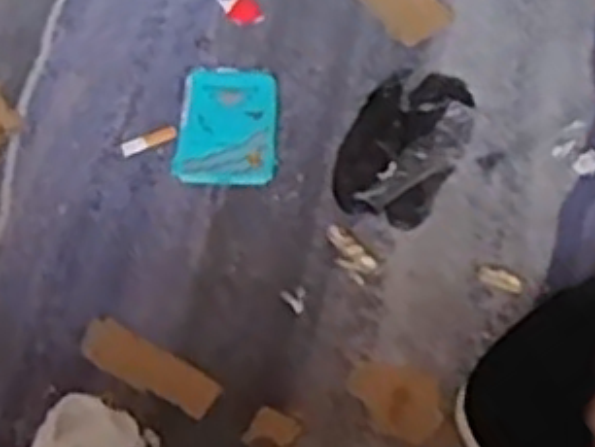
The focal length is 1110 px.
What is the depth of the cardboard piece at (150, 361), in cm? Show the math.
Opposite edges: (85, 332), (212, 405)
Physical size ≈ 10.1 cm
Apparent size = √((212 − 85)² + (405 − 332)²) = 146 px
Distance = focal length × physical size ÷ apparent size = 1110 × 10.1 ÷ 146 = 76.8 cm
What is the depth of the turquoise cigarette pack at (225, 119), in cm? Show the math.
Opposite edges: (225, 67), (225, 186)
Physical size ≈ 9.4 cm
Apparent size = 186 − 67 = 119 px
Distance = focal length × physical size ÷ apparent size = 1110 × 9.4 ÷ 119 = 87.7 cm
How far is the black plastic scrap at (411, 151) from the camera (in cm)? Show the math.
Opposite edges: (437, 72), (366, 213)
Physical size ≈ 12.2 cm
Apparent size = √((437 − 366)² + (213 − 72)²) = 158 px
Distance = focal length × physical size ÷ apparent size = 1110 × 12.2 ÷ 158 = 85.7 cm
